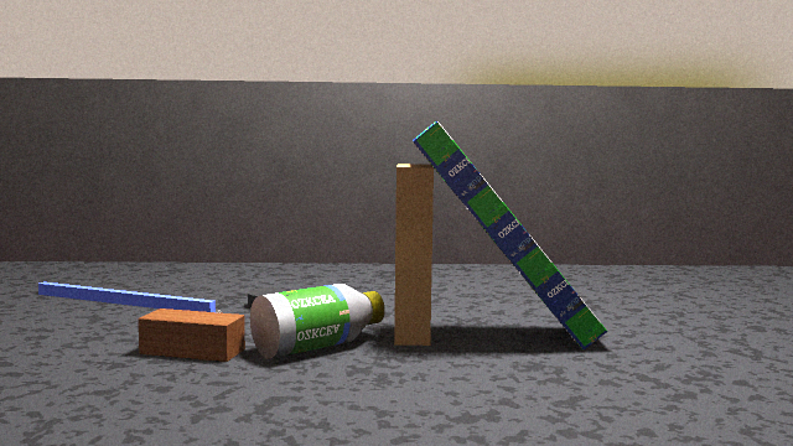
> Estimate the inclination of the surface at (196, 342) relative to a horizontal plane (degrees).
90
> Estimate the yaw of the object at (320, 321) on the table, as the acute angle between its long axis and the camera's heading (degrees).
52
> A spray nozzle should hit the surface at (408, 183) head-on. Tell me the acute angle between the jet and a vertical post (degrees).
90
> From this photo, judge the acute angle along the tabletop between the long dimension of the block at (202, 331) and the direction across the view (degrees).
13
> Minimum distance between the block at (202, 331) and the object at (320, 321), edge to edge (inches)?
0.2
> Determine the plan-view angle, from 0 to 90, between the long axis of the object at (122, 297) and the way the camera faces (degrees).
70
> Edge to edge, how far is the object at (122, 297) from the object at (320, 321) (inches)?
5.0
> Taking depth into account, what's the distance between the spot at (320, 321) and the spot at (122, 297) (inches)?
11.3
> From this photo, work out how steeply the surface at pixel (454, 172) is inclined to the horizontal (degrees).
90
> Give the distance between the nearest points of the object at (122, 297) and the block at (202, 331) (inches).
3.8
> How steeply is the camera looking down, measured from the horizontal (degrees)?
8
